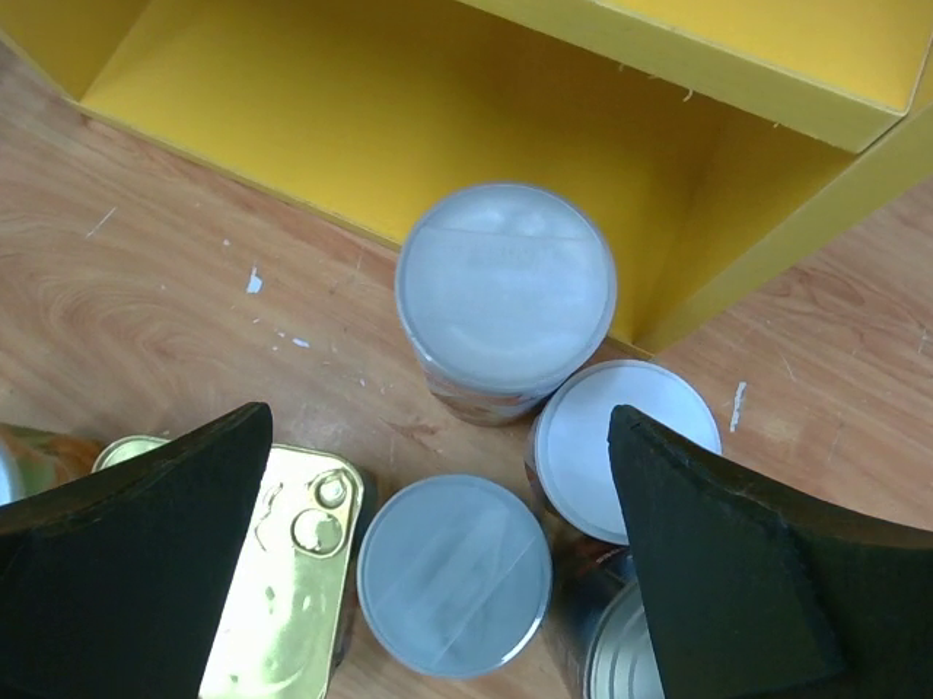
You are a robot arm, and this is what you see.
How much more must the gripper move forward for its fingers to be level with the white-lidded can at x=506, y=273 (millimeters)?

45 mm

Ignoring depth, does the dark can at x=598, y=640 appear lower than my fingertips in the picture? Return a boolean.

True

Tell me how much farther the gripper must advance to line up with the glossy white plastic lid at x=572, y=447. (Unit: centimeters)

2.1 cm

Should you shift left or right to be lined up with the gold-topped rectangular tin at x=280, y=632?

Left

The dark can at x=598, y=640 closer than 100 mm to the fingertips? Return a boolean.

True

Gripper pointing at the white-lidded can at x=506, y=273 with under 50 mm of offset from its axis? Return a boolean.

True

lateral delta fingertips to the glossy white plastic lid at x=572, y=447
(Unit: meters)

0.045 m to the right

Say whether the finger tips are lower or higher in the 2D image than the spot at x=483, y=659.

Higher

